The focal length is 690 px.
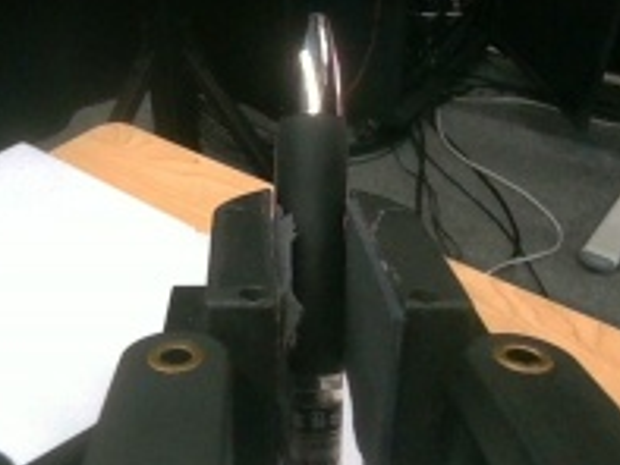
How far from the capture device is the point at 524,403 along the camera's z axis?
2.59 inches

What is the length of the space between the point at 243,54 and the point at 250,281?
5.049 ft

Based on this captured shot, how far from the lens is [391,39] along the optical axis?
151.8cm

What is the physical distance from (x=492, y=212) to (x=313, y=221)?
5.003 feet

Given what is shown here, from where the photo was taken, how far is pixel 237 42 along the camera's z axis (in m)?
1.54

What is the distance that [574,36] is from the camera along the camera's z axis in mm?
1628

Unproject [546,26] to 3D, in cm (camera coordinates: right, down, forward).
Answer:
(58.3, -51.5, 175.4)

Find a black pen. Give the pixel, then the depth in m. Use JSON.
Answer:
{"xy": [316, 252], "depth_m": 0.096}

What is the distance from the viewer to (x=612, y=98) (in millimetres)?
1984

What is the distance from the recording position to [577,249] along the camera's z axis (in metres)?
1.47

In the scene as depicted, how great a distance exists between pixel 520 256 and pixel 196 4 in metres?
0.89

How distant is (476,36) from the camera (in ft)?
6.53

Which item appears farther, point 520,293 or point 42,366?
point 520,293

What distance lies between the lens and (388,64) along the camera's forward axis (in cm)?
157.0

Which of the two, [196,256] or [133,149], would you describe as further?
[133,149]

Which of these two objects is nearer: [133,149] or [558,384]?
[558,384]

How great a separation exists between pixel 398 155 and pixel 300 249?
1.68 metres

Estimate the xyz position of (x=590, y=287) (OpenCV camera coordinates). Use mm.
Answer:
(534, 105, 1374)
